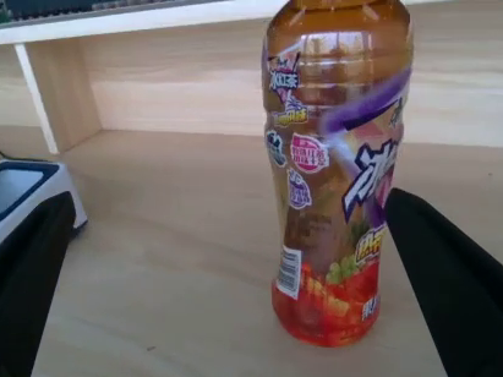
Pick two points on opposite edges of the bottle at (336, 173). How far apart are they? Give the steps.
Real size ≈ 5.7 cm
Endpoints: (272, 173), (393, 173)
Size in pixels = 393 − 272 = 121 px
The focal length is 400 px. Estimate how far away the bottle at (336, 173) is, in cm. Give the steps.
Depth = focal length × real size ÷ size in pixels = 400 × 5.7 ÷ 121 = 18.8 cm
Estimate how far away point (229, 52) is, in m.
0.507
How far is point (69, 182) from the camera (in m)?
0.371
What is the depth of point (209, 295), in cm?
31.9
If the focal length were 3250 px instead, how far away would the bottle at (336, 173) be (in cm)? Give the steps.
Depth = focal length × real size ÷ size in pixels = 3250 × 5.7 ÷ 121 = 153.1 cm
